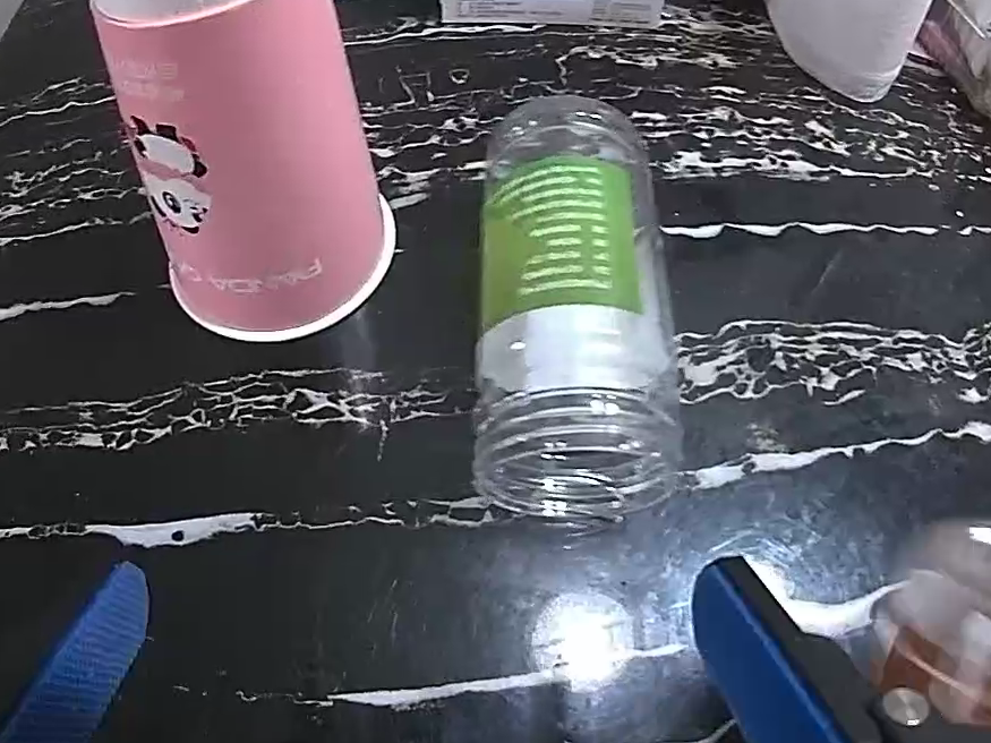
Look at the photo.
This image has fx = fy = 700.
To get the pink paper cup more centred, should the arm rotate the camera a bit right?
no
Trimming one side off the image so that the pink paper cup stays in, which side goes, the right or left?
right
